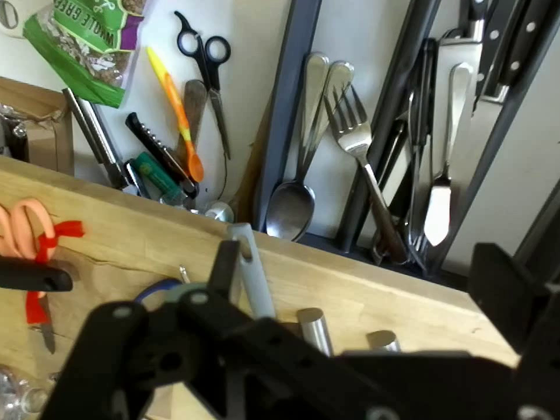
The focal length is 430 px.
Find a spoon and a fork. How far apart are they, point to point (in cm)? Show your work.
Spoon: at (291, 199), depth ≈ 51.3 cm
Fork: at (352, 130), depth ≈ 47.0 cm
Difference in the image plane ≈ 9.8 cm
Depth difference = 51.3 - 47.0 = 4.3 cm
Straight-line distance = √(difference in the image plane² + depth difference²) = √(9.8² + 4.3²) = 10.7 cm
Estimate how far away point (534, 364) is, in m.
0.084
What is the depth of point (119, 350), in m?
0.093
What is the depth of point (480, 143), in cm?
43.7
